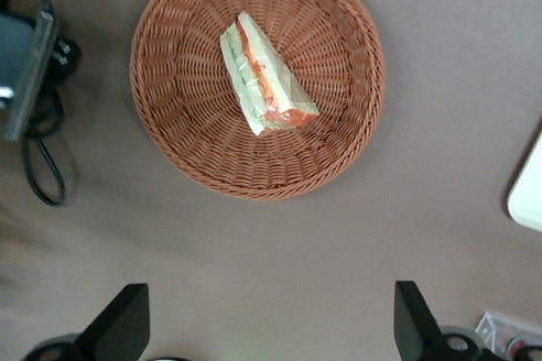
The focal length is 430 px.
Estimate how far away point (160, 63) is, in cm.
50.7
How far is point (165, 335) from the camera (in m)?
0.64
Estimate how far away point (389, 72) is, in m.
0.54
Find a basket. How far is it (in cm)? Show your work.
Pixel: (321, 29)
Edges: (135, 104), (379, 43)
Size in pixels = √((379 - 135)² + (104 - 43)²) = 252 px
Real size ≈ 29.0 cm
Distance = focal length · real size / size in pixels = 430 · 29.0 / 252 = 49.5 cm
